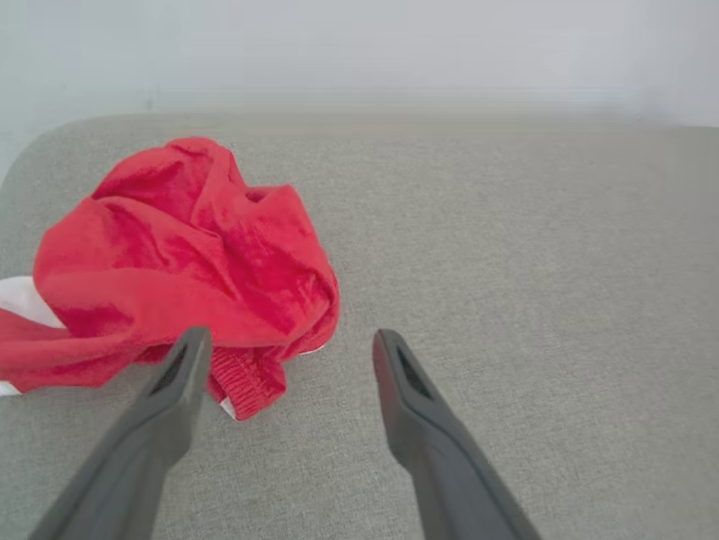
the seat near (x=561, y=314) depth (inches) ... 13
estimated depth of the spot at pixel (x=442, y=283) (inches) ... 12
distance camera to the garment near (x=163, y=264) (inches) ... 7
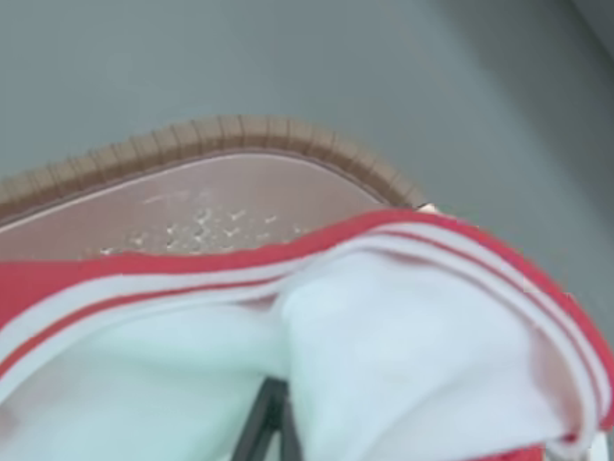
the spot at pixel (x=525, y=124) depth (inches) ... 17
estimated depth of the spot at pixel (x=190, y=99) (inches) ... 15
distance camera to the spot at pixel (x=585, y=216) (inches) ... 17
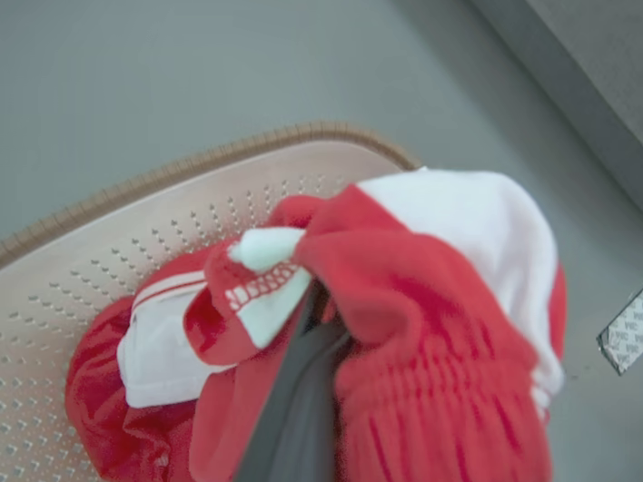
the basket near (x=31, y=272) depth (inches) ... 10
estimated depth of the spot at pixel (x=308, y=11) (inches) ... 18
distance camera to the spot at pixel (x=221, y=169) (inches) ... 10
